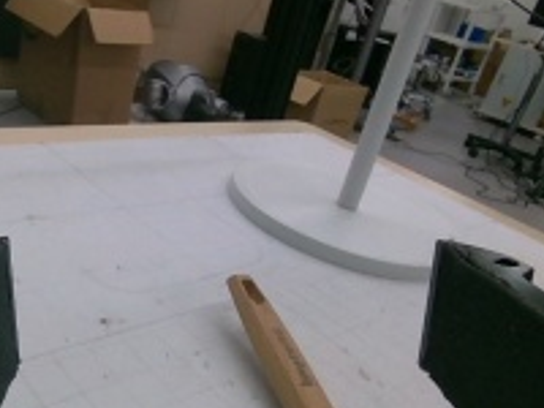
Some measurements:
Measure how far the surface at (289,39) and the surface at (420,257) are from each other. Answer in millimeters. 1298 millimeters
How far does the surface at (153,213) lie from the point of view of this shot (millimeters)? 447 millimeters
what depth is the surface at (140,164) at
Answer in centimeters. 52.9 centimeters
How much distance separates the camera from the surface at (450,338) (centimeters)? 9.9 centimeters
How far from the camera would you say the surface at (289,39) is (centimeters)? 168.7 centimeters
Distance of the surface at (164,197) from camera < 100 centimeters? Yes
